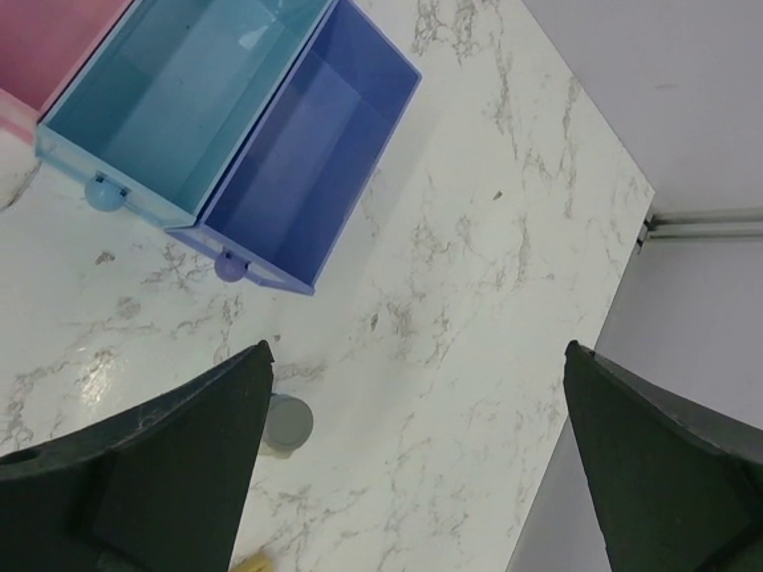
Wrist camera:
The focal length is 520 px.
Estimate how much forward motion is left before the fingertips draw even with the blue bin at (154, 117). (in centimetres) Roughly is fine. 20 cm.
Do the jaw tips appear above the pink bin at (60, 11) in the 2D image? No.
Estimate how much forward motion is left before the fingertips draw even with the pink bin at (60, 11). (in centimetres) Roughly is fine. 22 cm.
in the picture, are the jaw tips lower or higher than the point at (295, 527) Higher.
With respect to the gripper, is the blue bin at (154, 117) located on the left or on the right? Left.
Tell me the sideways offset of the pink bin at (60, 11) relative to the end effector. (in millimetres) Left by 195 mm.
